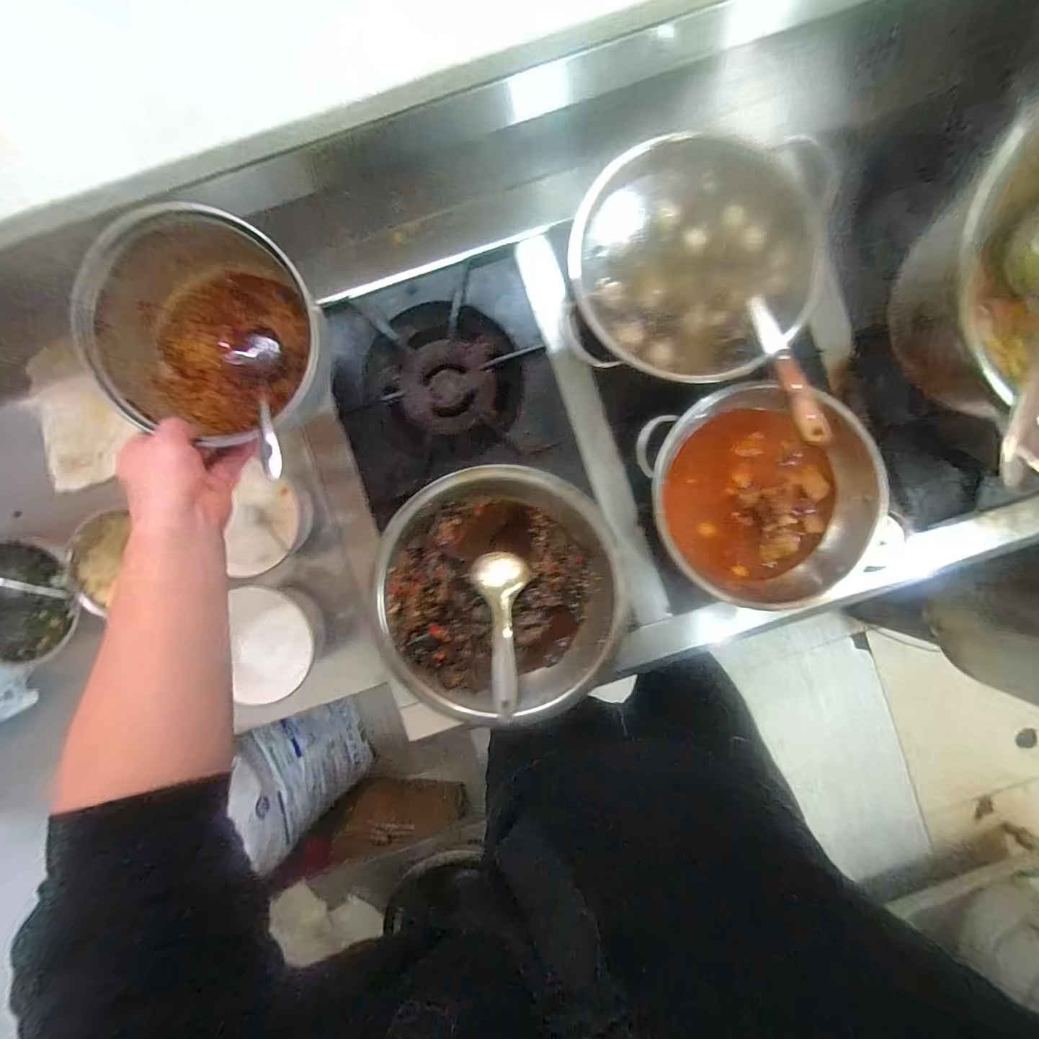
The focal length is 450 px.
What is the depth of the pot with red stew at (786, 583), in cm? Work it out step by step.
Edge pixels: (651, 496), (889, 496)
Actual span ≈ 29.3 cm
Apparent span = 889 - 651 = 238 px
Distance from the camera = focal length × actual span / apparent span = 450 × 29.3 / 238 = 55.4 cm
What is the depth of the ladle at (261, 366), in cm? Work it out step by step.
Edge pixels: (229, 341), (277, 479)
Actual span ≈ 14.7 cm
Apparent span = √((277 - 229)² + (479 - 341)²) = 146 px
Distance from the camera = focal length × actual span / apparent span = 450 × 14.7 / 146 = 45.3 cm
